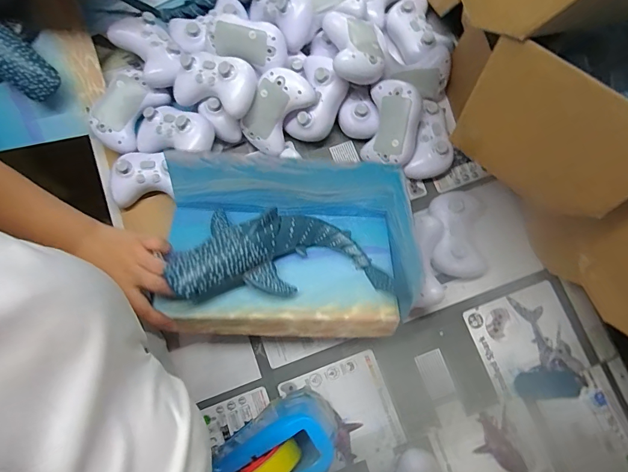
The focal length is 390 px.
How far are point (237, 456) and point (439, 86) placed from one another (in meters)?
0.53

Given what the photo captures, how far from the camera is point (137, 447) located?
0.22 m

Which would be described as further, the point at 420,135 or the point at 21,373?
the point at 420,135

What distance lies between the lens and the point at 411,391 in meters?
0.50

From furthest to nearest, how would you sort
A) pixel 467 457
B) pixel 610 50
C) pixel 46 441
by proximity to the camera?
pixel 467 457 → pixel 610 50 → pixel 46 441

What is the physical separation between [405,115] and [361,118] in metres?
0.07

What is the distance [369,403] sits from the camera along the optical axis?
19.53 inches

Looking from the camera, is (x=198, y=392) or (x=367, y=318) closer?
(x=367, y=318)

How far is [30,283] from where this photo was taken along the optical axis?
223 mm

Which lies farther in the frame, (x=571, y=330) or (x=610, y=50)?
(x=571, y=330)

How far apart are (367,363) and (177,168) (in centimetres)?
33.7

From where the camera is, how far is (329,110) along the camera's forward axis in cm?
53.2

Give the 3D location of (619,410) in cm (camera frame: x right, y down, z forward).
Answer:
(39.1, 22.3, 50.2)

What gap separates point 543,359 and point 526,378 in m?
0.04

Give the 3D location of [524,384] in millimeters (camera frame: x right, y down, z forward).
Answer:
(269, 189, 501)

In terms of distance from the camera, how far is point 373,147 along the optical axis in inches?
21.00

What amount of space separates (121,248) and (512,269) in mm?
490

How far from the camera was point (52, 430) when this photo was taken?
191 millimetres

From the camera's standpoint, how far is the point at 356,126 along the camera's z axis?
21.52 inches

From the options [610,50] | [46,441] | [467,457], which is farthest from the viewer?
[467,457]

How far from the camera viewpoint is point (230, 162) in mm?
462

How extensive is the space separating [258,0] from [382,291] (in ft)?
1.43

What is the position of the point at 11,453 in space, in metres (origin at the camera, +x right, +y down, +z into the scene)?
(-0.135, 0.097, 0.175)
